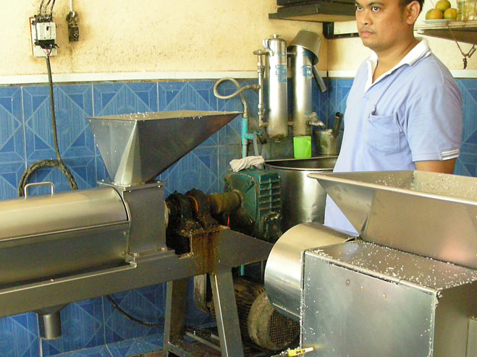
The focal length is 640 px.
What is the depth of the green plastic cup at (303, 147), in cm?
393.8
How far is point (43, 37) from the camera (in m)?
3.098
